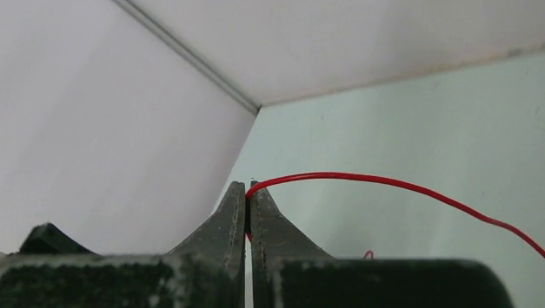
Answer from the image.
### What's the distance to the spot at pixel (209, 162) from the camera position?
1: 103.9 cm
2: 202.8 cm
1: 103.9 cm

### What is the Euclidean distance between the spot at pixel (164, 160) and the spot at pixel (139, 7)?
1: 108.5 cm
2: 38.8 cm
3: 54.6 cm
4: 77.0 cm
2: 38.8 cm

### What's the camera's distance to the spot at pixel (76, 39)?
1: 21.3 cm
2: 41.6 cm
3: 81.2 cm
3: 81.2 cm

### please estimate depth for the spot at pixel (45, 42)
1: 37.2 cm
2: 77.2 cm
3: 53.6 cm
2: 77.2 cm

